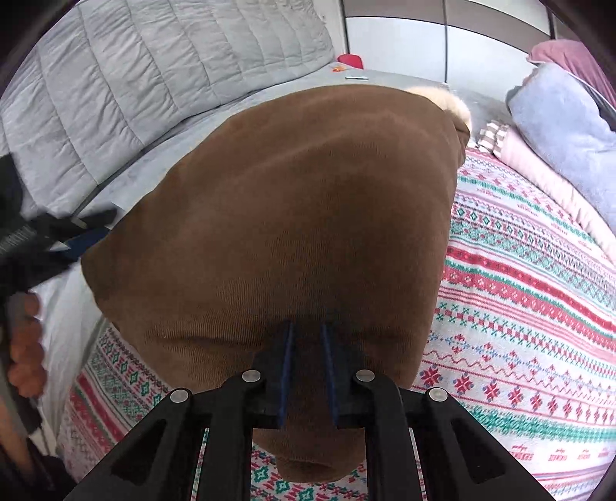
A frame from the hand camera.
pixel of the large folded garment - (308, 216)
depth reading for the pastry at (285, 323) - Pastry not visible.
